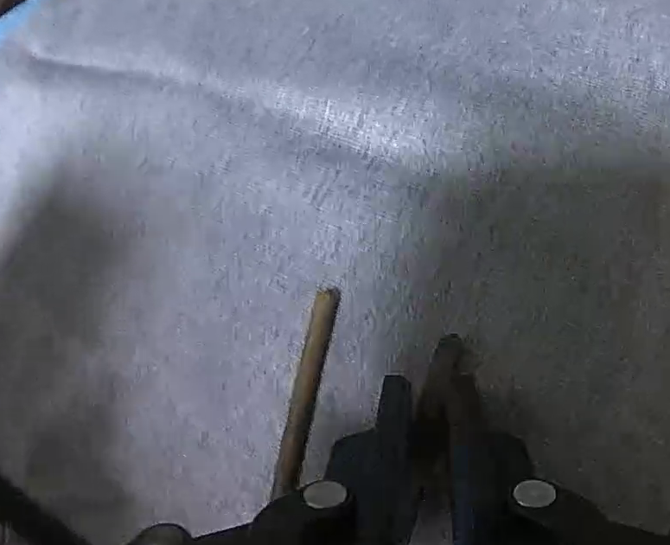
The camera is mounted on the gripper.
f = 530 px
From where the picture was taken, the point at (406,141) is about 15.9 centimeters away.
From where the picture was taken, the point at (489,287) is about 13.3 centimeters away.
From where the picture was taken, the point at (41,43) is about 26.8 centimeters away.
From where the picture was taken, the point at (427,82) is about 16.6 centimeters away.
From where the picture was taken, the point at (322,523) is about 7.5 centimeters away.
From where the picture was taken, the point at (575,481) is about 10.8 centimeters away.
